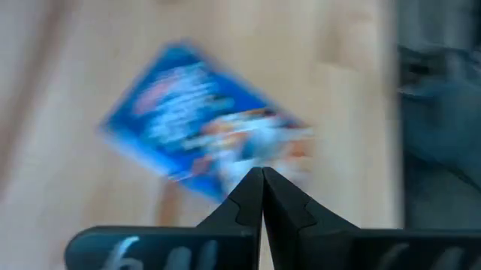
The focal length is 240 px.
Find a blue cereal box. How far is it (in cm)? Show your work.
Pixel: (192, 122)
Opposite edges: (181, 184), (249, 86)
Size in the image = √((249 − 181)² + (184 − 86)²) = 119 px
Physical size ≈ 10.1 cm
Depth = focal length × physical size / size in the image = 240 × 10.1 / 119 = 20.4 cm
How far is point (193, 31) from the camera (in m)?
0.210
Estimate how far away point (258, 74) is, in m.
0.224
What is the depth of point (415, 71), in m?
0.247
